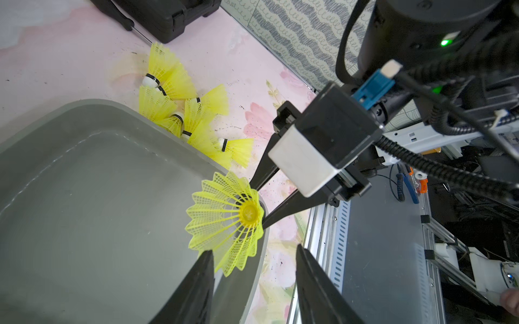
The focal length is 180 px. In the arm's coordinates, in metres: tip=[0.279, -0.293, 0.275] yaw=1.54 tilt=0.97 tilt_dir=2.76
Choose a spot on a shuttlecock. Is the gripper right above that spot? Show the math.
Shuttlecock: at (224, 226)
Spot straight below the gripper: (187, 249)
Gap right in the image ≈ -0.001 m
Gap up in the image ≈ 0.020 m
Image right, in the arm's axes = (cos(yaw), sin(yaw)) = (cos(1.54), sin(1.54)) = (0.031, 1.000)
Image up, in the arm's axes = (-sin(yaw), cos(yaw)) = (-1.000, 0.031)
Move = gap right × image right + gap up × image up = -0.001 × (0.031, 1.000) + 0.020 × (-1.000, 0.031) = (-0.020, 0.000) m
New position = tip + move = (0.279, -0.293) + (-0.020, 0.000) = (0.259, -0.293) m
Distance to move = √((-0.020)² + 0.000²) = 0.02000 m
Lined up (within 0.02 m)? 0.02000 ≥ 0.02, so no
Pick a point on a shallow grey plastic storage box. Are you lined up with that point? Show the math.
Shallow grey plastic storage box: at (100, 178)
Spot straight below the gripper: (187, 249)
Gap right in the image ≈ -0.141 m
Gap up in the image ≈ 0.094 m
Image right, in the arm's axes = (cos(yaw), sin(yaw)) = (cos(1.54), sin(1.54)) = (0.031, 1.000)
Image up, in the arm's axes = (-sin(yaw), cos(yaw)) = (-1.000, 0.031)
Move = gap right × image right + gap up × image up = -0.141 × (0.031, 1.000) + 0.094 × (-1.000, 0.031) = (-0.098, -0.138) m
New position = tip + move = (0.279, -0.293) + (-0.098, -0.138) = (0.181, -0.431) m
Distance to move = √((-0.098)² + (-0.138)²) = 0.169 m
Lined up (within 0.02 m)? 0.169 ≥ 0.02, so no
